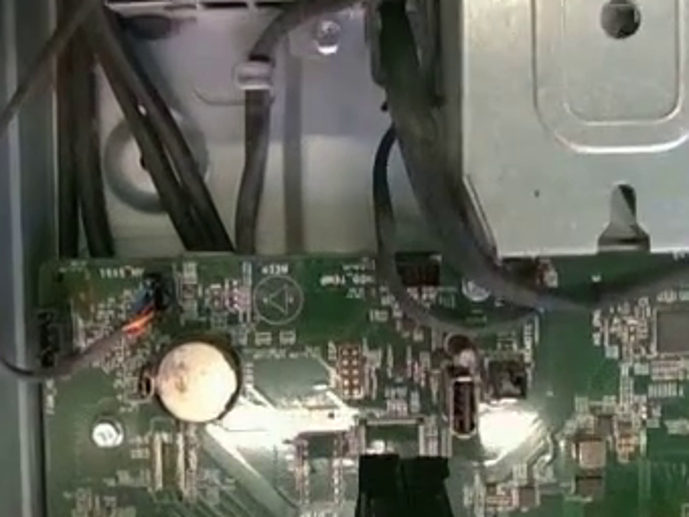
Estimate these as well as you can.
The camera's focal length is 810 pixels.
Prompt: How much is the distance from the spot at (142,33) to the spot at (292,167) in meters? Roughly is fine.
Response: About 0.05 meters.

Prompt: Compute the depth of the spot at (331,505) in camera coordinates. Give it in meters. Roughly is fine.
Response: About 0.21 meters.

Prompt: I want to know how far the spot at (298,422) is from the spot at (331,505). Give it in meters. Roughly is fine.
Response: About 0.02 meters.

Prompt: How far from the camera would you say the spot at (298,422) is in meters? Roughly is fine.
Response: About 0.21 meters.

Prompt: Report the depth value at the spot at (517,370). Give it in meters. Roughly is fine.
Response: About 0.20 meters.

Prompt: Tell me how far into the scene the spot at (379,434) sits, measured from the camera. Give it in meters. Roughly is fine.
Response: About 0.21 meters.

